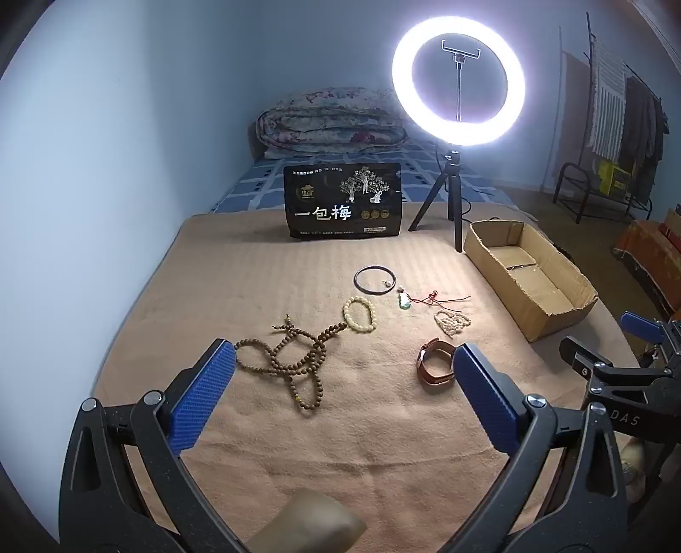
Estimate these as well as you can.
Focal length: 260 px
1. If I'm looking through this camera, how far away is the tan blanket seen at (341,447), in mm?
233 mm.
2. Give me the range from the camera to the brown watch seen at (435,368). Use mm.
303 mm.
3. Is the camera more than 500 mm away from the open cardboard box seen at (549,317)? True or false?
False.
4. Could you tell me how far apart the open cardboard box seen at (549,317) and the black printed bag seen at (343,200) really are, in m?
0.420 m.
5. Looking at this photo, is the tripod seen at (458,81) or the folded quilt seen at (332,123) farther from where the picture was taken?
The folded quilt.
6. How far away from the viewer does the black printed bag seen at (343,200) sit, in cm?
50.9 cm.
